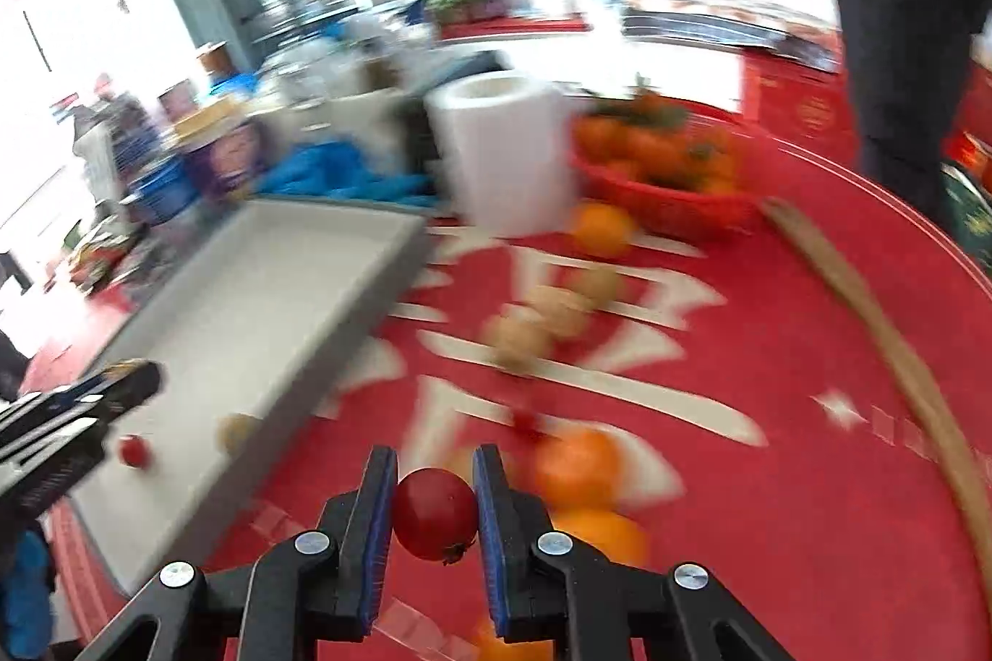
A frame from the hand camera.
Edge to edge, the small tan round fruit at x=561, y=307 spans 3.5 cm.
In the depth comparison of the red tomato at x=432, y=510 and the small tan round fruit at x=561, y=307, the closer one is the red tomato.
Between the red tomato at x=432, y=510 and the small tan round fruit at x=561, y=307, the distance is 14.3 cm.
